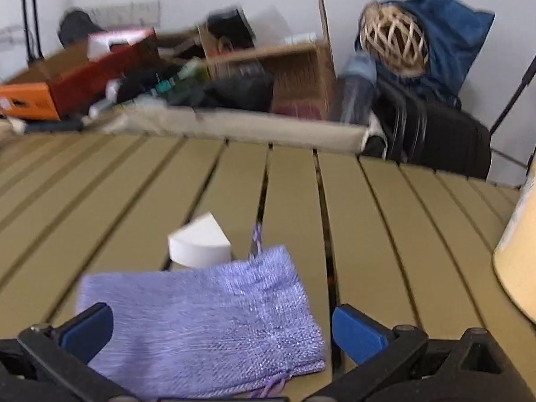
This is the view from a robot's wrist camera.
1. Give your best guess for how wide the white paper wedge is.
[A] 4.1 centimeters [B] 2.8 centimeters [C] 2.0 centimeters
[A] 4.1 centimeters
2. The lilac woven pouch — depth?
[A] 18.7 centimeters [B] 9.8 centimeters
[A] 18.7 centimeters
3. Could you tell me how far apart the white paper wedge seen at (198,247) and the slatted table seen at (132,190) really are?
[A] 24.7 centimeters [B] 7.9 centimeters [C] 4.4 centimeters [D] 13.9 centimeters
[D] 13.9 centimeters
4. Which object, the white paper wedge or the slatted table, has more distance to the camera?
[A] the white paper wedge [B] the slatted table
[B] the slatted table
